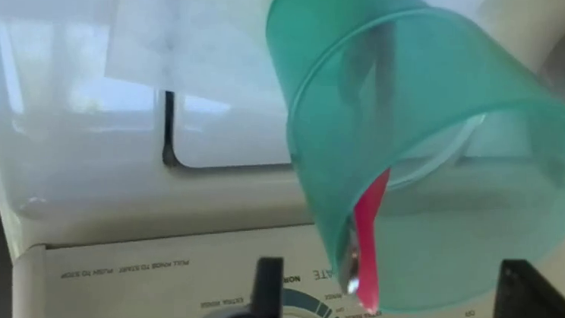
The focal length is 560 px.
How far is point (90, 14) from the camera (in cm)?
23.4
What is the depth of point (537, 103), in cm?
15.0
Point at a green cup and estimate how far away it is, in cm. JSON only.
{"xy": [416, 103], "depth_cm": 15.4}
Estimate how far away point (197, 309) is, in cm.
29.1
